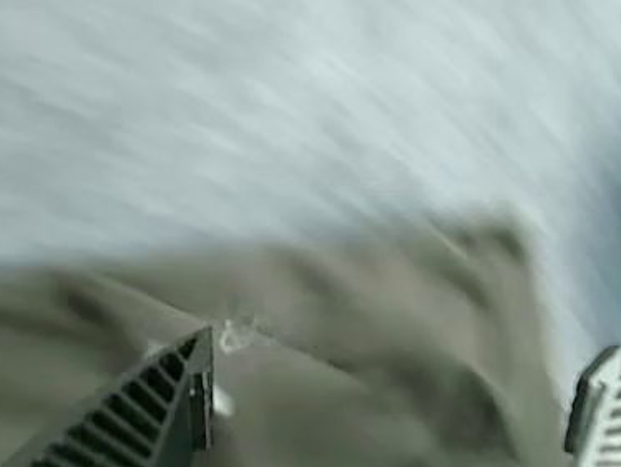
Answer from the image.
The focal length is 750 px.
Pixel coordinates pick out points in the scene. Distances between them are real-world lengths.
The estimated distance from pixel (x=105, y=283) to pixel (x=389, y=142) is 10.5 cm.
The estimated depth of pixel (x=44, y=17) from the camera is 22.6 cm.
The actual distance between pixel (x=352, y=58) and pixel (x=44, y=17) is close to 10.1 cm.
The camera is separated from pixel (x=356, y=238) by 25.4 cm.
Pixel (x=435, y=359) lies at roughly 26.2 cm from the camera.
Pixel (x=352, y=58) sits 25.5 cm from the camera.
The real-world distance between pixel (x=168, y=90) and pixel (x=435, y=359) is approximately 12.7 cm.
